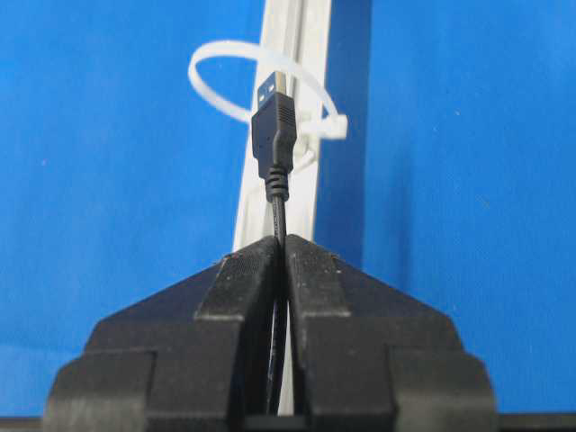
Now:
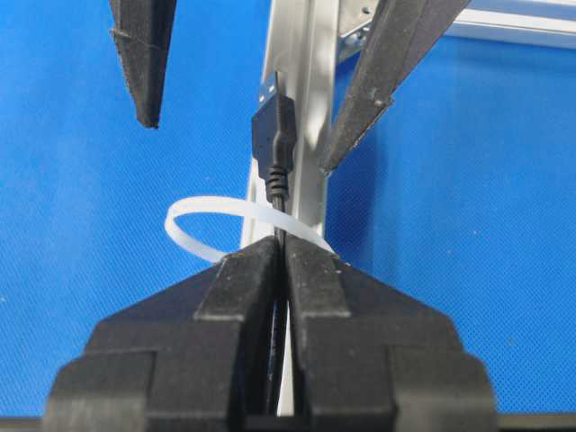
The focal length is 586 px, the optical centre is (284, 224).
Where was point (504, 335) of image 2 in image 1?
[482, 197]
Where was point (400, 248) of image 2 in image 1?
[392, 127]
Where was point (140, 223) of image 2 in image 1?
[162, 105]
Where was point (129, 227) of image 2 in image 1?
[152, 107]
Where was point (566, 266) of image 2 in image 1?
[538, 143]
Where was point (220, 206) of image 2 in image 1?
[237, 49]
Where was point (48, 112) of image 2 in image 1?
[77, 12]
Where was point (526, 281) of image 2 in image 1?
[503, 154]
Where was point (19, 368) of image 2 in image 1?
[59, 219]
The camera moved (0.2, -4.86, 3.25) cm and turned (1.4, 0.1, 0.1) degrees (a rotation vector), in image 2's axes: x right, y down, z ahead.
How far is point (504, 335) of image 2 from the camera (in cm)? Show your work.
Same point in image 1: (482, 197)
Lens distortion: small
With the camera's turn undone = (482, 197) rotated by (-1.4, -0.1, -0.1) degrees = (481, 211)
Parallax in y = 211 - 335 = -124 px
Pixels from centre = 211 - 224 = -13 px
Depth = (focal length * move down - pixels from centre * move ahead) / parallax = (586 * (-4.86) - (-13) * 3.25) / (-124) = (-2847.96 - (-42.25)) / (-124) = -2805.71 / (-124) = 22.6 cm
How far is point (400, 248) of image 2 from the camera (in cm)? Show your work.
Same point in image 1: (392, 127)
Lens distortion: small
With the camera's turn undone = (392, 127) rotated by (-1.4, -0.1, -0.1) degrees = (390, 141)
Parallax in y = 141 - 248 = -107 px
Pixels from centre = 141 - 224 = -83 px
Depth = (focal length * move down - pixels from centre * move ahead) / parallax = (586 * (-4.86) - (-83) * 3.25) / (-107) = (-2847.96 - (-269.75)) / (-107) = -2578.21 / (-107) = 24.1 cm
